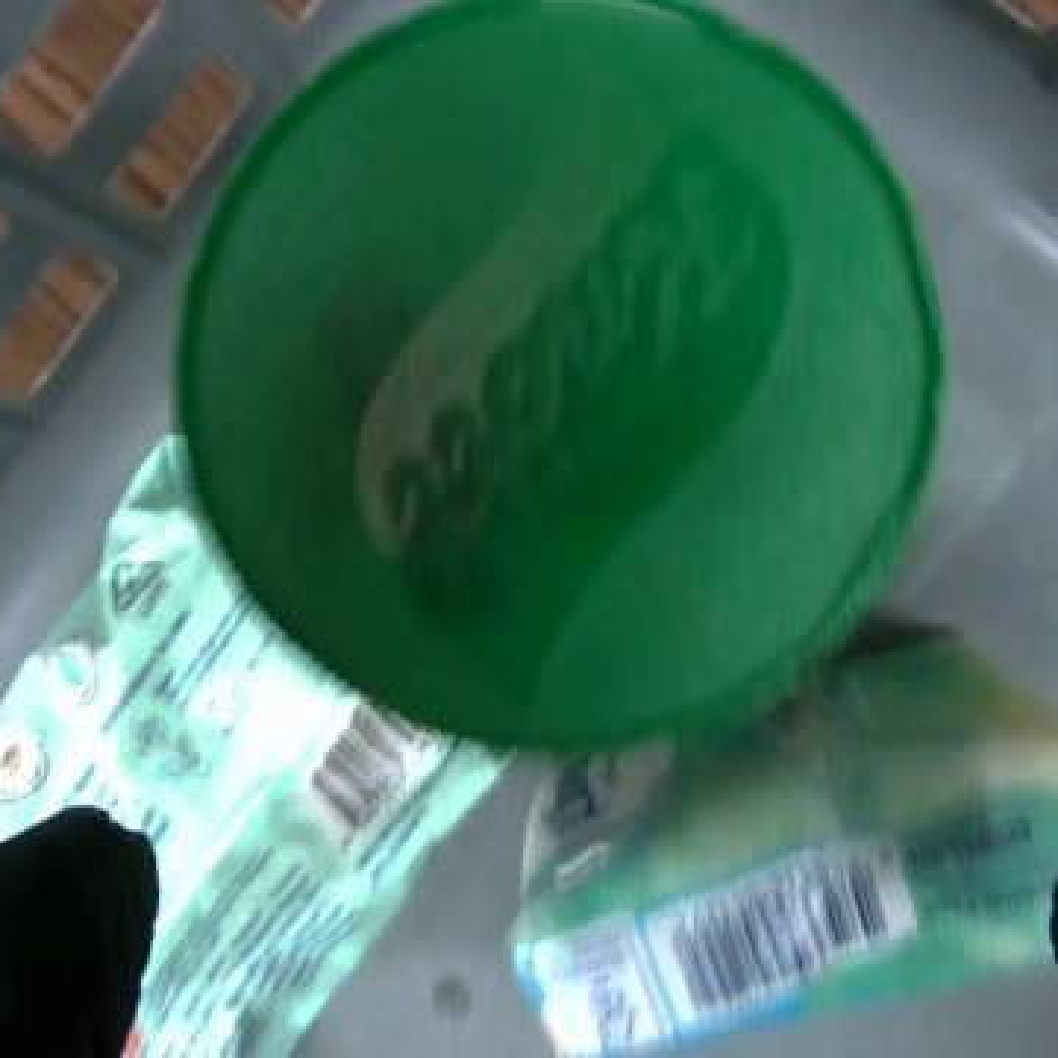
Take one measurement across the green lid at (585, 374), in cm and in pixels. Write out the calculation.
True size ≈ 6.5 cm
Opposite edges: (180, 374), (938, 374)
Size in the image = 938 - 180 = 758 px
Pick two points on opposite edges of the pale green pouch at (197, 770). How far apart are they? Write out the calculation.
True size ≈ 6.9 cm
Opposite edges: (29, 659), (397, 902)
Size in the image = sqrt((397 - 29)^2 + (902 - 659)^2) = 441 px
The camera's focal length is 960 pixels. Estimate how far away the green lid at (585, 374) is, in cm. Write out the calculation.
Depth = focal length * true size / size in the image = 960 * 6.5 / 758 = 8.2 cm
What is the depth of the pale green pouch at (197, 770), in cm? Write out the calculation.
Depth = focal length * true size / size in the image = 960 * 6.9 / 441 = 15.0 cm
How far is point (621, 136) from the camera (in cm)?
8.0
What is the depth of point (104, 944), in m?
0.093
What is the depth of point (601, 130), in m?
0.080
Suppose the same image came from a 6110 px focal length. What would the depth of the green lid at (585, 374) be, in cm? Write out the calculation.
Depth = focal length * true size / size in the image = 6110 * 6.5 / 758 = 52.4 cm
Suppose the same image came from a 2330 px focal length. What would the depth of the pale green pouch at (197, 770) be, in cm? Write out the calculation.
Depth = focal length * true size / size in the image = 2330 * 6.9 / 441 = 36.5 cm
